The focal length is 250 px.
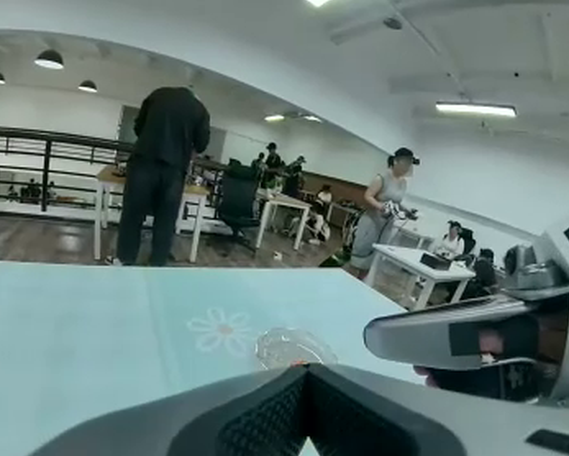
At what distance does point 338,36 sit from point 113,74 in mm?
3735

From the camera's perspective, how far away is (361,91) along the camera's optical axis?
4046mm

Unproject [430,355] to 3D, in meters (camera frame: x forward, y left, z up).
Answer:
(0.120, -0.085, -0.074)

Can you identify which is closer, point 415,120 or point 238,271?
point 238,271

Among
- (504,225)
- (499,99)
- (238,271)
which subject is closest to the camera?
(238,271)

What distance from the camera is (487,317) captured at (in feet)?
0.335

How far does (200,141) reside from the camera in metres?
1.830

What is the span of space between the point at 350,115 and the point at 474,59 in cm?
215.2

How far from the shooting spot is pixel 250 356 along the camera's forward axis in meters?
0.420

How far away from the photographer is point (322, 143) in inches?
236.76

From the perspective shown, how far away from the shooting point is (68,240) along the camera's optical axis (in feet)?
6.590

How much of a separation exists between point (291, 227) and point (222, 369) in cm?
417.7

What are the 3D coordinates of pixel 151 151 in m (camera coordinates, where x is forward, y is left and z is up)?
(1.611, 0.924, 0.541)

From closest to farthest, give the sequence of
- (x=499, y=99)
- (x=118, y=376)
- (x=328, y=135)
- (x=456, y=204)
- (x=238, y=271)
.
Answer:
(x=118, y=376) → (x=238, y=271) → (x=499, y=99) → (x=456, y=204) → (x=328, y=135)

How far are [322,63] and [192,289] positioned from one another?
4.073 m

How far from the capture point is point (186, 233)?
3.106m

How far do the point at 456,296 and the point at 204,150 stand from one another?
2543mm

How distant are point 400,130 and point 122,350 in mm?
5683

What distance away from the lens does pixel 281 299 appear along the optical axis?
0.666 meters

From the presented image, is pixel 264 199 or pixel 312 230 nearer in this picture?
pixel 264 199

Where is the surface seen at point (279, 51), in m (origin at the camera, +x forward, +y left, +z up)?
(3.131, 0.093, 2.477)

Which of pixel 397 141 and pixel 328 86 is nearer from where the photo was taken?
pixel 328 86

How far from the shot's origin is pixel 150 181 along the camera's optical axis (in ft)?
5.481
